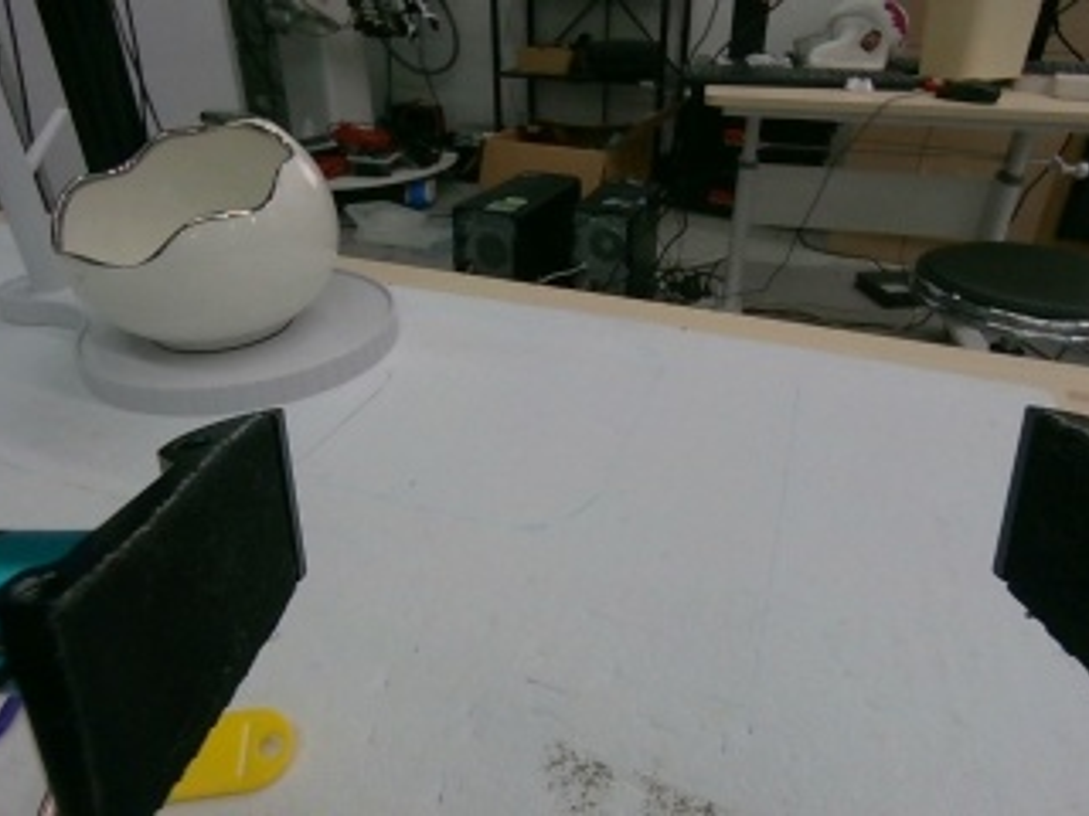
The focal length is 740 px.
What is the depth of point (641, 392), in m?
0.38
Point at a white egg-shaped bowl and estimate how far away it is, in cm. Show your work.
Pixel: (195, 232)
Edge pixels: (82, 301), (322, 181)
Span in the image = sqrt((322 - 82)^2 + (301 - 181)^2) = 268 px
Real span ≈ 12.7 cm
Depth = focal length * real span / span in the image = 740 * 12.7 / 268 = 35.1 cm
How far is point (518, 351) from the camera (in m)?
0.41
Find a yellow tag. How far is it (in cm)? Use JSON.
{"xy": [246, 756], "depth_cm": 19.6}
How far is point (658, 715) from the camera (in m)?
0.21
